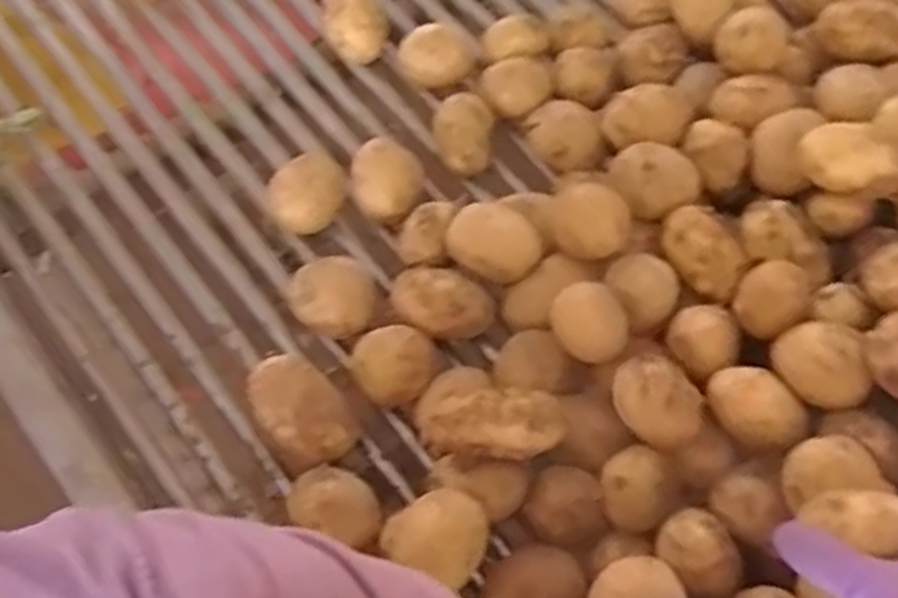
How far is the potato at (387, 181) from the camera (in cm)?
65.4
